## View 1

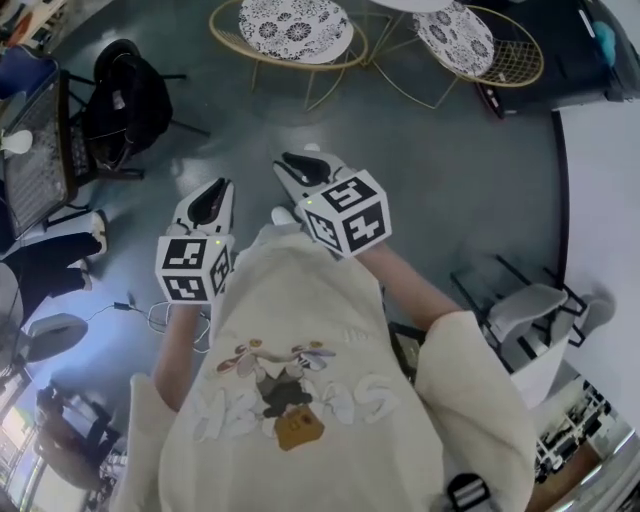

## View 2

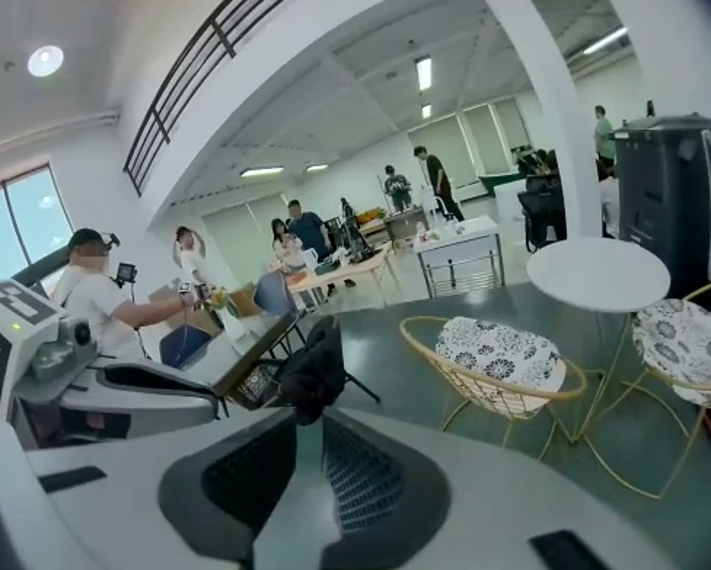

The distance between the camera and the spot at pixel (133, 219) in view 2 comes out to two hundred eighty-three centimetres.
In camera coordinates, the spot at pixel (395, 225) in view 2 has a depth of five hundred four centimetres.
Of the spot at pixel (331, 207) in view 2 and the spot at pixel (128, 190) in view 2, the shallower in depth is the spot at pixel (128, 190) in view 2.
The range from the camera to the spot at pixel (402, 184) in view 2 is five hundred ten centimetres.
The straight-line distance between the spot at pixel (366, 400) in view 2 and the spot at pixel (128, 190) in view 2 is five hundred thirty-seven centimetres.
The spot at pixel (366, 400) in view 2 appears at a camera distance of one hundred thirty-three centimetres.
